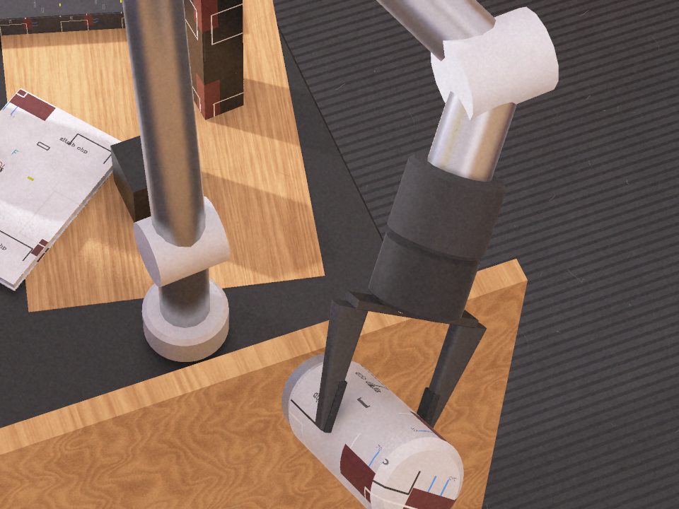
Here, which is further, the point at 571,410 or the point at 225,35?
the point at 571,410

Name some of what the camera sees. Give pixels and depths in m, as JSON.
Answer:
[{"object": "book", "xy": [44, 179], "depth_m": 1.891}]

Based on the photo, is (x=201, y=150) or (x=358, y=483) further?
(x=201, y=150)

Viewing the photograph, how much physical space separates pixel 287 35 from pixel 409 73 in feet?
0.568

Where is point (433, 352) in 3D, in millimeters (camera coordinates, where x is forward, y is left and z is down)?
(1600, -71, 74)

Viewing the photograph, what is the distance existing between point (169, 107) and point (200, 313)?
27.0 centimetres

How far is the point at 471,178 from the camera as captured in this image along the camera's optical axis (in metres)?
1.325

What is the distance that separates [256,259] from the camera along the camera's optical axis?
1.866m

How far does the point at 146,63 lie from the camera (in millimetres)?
1519

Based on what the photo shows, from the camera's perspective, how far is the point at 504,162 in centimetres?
273.5

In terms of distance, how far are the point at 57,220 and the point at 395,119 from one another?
96.5 centimetres

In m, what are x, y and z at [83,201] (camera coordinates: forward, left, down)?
(1.886, 0.227, -0.047)

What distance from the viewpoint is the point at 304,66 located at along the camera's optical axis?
2810mm

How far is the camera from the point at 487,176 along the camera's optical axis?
1.331 m

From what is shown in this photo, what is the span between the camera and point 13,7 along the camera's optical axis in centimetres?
197.9

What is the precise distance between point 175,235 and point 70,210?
0.757 ft

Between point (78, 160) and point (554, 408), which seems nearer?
point (78, 160)

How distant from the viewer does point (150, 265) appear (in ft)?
5.604
